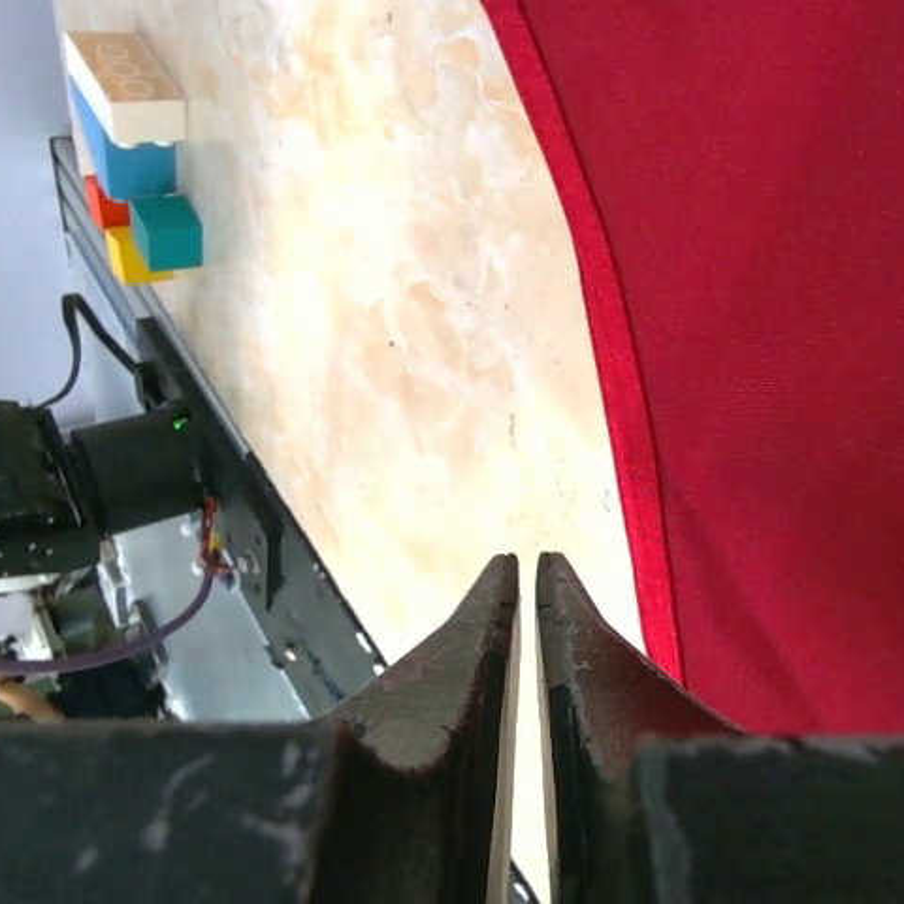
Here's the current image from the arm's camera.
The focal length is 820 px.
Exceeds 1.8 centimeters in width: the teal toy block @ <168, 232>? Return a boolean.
True
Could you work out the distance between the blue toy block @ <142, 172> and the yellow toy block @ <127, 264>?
6.3 centimeters
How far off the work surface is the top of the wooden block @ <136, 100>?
3.0 centimeters
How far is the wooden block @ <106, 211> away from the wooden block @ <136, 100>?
10.5 centimeters
